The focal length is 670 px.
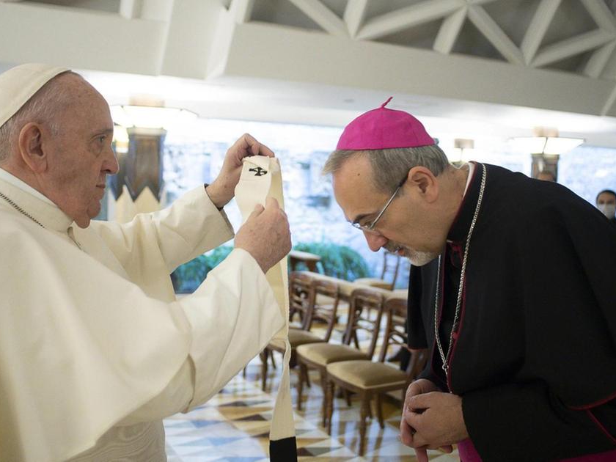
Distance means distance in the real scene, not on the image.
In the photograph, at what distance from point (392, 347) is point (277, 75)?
12.9ft

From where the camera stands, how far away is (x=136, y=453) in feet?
6.02

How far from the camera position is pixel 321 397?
21.8ft

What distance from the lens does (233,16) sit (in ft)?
21.9

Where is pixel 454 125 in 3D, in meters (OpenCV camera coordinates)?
(2.58, -1.87, 11.83)

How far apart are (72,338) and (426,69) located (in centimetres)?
743

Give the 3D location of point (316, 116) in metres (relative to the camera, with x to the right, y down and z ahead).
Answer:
(0.14, -1.97, 11.50)

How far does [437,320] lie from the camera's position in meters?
2.00

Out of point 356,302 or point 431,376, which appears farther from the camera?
point 356,302

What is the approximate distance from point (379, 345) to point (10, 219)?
8.17m

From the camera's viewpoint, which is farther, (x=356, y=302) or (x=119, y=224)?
(x=356, y=302)

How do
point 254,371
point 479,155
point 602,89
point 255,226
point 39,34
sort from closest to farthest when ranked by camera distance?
point 255,226
point 39,34
point 254,371
point 602,89
point 479,155

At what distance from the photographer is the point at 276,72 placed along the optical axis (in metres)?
7.28

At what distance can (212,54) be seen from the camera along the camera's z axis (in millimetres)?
7177

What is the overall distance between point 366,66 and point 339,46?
42 centimetres

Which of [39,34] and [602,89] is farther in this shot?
[602,89]

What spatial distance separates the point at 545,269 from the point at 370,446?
3.89m

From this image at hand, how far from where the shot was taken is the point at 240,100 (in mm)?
8877

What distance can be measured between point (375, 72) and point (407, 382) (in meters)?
4.06

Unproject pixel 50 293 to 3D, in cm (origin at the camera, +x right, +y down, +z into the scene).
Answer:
(-56, 14, 144)

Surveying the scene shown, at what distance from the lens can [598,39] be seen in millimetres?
9103

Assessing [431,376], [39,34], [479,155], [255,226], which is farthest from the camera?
[479,155]

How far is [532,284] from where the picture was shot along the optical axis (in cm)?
166
